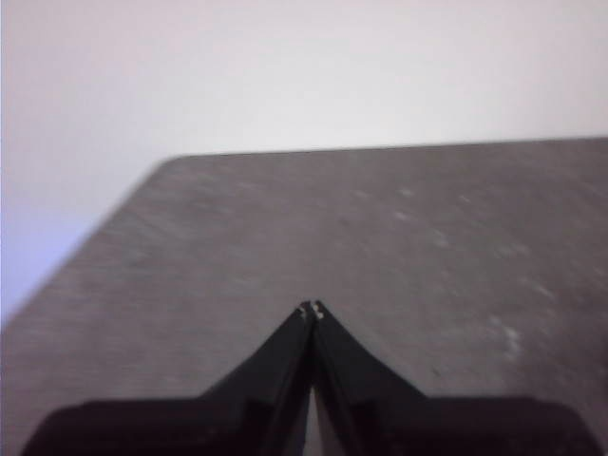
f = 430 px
From the viewpoint of this photo, the spot at (389, 241) is 525 mm away.
The 3D distance between the spot at (217, 141) and the spot at (154, 26) comes to 211 mm.
Measured point to point, the spot at (389, 241) and the spot at (275, 39) are 416 mm apart.
The actual distance between the spot at (402, 391) and the spot at (553, 218) is close to 548 mm.
In camera coordinates, the spot at (217, 141) has a depth of 811 mm.
Seen from the camera, the spot at (296, 189) lies at a depth of 670 mm.
From where the picture was taken, the spot at (154, 26) is about 717 mm away.
